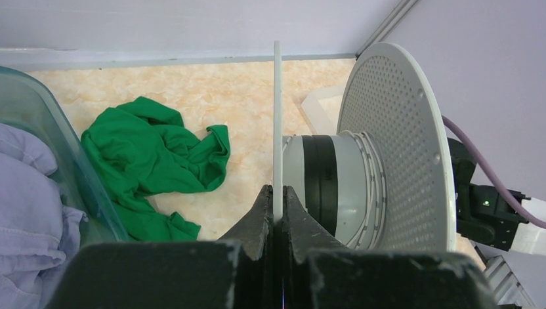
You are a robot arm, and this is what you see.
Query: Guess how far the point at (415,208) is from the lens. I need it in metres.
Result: About 0.121 m
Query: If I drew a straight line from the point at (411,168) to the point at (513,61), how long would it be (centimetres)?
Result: About 76.0 cm
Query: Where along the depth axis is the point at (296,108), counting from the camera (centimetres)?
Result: About 70.3 cm
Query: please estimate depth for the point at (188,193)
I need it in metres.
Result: About 0.496 m
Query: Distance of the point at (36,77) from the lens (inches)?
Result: About 19.0 in
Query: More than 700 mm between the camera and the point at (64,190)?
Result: No
